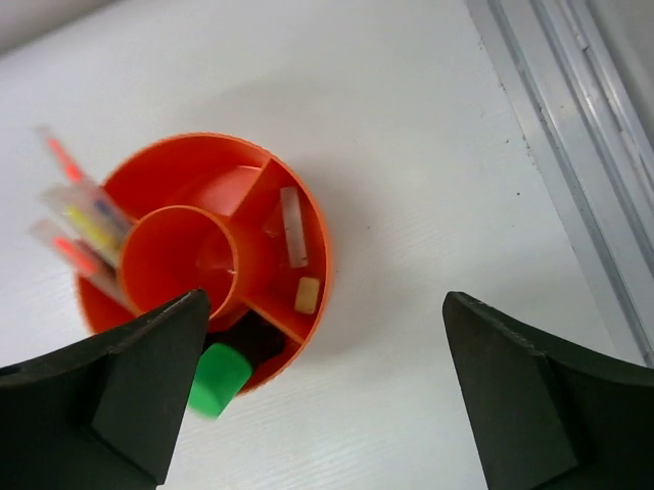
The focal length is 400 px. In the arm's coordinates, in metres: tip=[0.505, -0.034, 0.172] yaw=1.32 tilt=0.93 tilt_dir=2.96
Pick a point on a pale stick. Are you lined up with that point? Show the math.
Pale stick: at (293, 227)
Where the gripper would land if it went straight down: (347, 285)
Gap right in the picture ≈ -0.031 m
Gap up in the picture ≈ 0.040 m
Picture right, in the arm's axes = (cos(yaw), sin(yaw)) = (cos(1.32), sin(1.32)) = (0.248, 0.969)
Picture up, in the arm's axes = (-sin(yaw), cos(yaw)) = (-0.969, 0.248)
Move = gap right × picture right + gap up × picture up = -0.031 × (0.248, 0.969) + 0.040 × (-0.969, 0.248) = (-0.046, -0.020) m
Goal = tip + move = (0.505, -0.034) + (-0.046, -0.020) = (0.459, -0.054) m
Distance to move = √((-0.046)² + (-0.020)²) = 0.050 m
Lined up (within 0.02 m)? 0.050 ≥ 0.02, so no
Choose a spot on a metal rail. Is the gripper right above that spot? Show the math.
Metal rail: at (572, 153)
Where the gripper would land if it went straight down: (347, 285)
Gap right in the picture ≈ 0.173 m
Gap up in the picture ≈ 0.099 m
Picture right, in the arm's axes = (cos(yaw), sin(yaw)) = (cos(1.32), sin(1.32)) = (0.248, 0.969)
Picture up, in the arm's axes = (-sin(yaw), cos(yaw)) = (-0.969, 0.248)
Move = gap right × picture right + gap up × picture up = 0.173 × (0.248, 0.969) + 0.099 × (-0.969, 0.248) = (-0.053, 0.192) m
Goal = tip + move = (0.505, -0.034) + (-0.053, 0.192) = (0.452, 0.158) m
Distance to move = √((-0.053)² + 0.192²) = 0.199 m
Lined up (within 0.02 m)? 0.199 ≥ 0.02, so no
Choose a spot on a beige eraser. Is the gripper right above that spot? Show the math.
Beige eraser: at (307, 294)
Where the gripper would land if it went straight down: (347, 285)
Gap right in the picture ≈ -0.021 m
Gap up in the picture ≈ -0.003 m
Picture right, in the arm's axes = (cos(yaw), sin(yaw)) = (cos(1.32), sin(1.32)) = (0.248, 0.969)
Picture up, in the arm's axes = (-sin(yaw), cos(yaw)) = (-0.969, 0.248)
Move = gap right × picture right + gap up × picture up = -0.021 × (0.248, 0.969) + (-0.003) × (-0.969, 0.248) = (-0.002, -0.021) m
Goal = tip + move = (0.505, -0.034) + (-0.002, -0.021) = (0.503, -0.055) m
Distance to move = √((-0.002)² + (-0.021)²) = 0.021 m
Lined up (within 0.02 m)? 0.021 ≥ 0.02, so no
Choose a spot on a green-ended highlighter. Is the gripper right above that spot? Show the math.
Green-ended highlighter: at (220, 378)
Where the gripper would land if it went straight down: (347, 285)
Gap right in the picture ≈ -0.056 m
Gap up in the picture ≈ -0.041 m
Picture right, in the arm's axes = (cos(yaw), sin(yaw)) = (cos(1.32), sin(1.32)) = (0.248, 0.969)
Picture up, in the arm's axes = (-sin(yaw), cos(yaw)) = (-0.969, 0.248)
Move = gap right × picture right + gap up × picture up = -0.056 × (0.248, 0.969) + (-0.041) × (-0.969, 0.248) = (0.026, -0.064) m
Goal = tip + move = (0.505, -0.034) + (0.026, -0.064) = (0.531, -0.098) m
Distance to move = √(0.026² + (-0.064)²) = 0.069 m
Lined up (within 0.02 m)? 0.069 ≥ 0.02, so no
